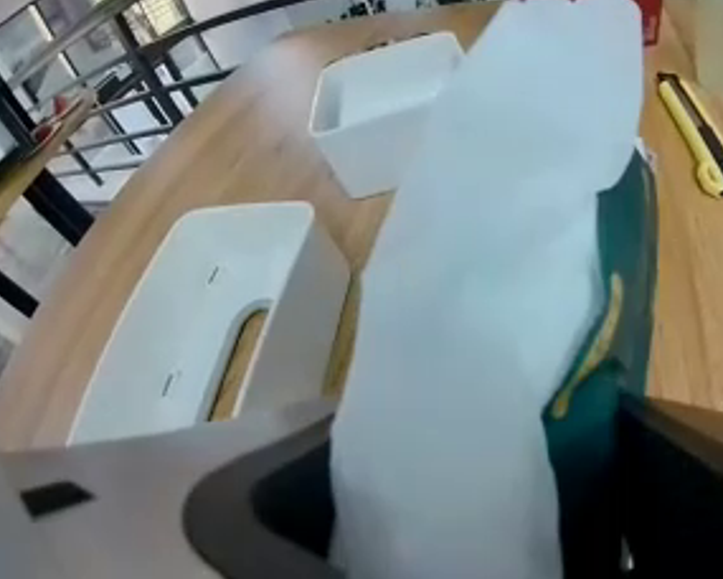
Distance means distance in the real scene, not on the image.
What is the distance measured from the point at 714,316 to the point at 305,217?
243 millimetres

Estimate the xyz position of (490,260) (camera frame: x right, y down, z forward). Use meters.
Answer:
(0.028, -0.006, 0.082)

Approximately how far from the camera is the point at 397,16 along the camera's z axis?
537 millimetres

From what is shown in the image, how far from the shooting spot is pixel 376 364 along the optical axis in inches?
3.46

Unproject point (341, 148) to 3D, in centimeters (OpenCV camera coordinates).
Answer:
(-1.8, -9.9, 27.4)

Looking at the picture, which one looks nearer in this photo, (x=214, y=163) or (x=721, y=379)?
(x=721, y=379)

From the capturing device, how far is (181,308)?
0.29m

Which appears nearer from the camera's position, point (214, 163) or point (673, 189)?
point (673, 189)

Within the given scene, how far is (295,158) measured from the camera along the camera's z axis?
1.252 ft

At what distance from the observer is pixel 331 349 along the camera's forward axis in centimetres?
24.7

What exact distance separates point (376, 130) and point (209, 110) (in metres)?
0.41

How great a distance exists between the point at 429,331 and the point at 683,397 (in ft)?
0.49

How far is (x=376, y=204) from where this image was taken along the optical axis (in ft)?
0.98

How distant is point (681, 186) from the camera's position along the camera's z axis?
19.0cm

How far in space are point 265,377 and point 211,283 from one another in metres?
0.14

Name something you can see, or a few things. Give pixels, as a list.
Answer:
- tissue pack (490, 306)

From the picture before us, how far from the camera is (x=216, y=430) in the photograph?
0.09 metres

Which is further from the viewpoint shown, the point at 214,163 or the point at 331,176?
the point at 214,163
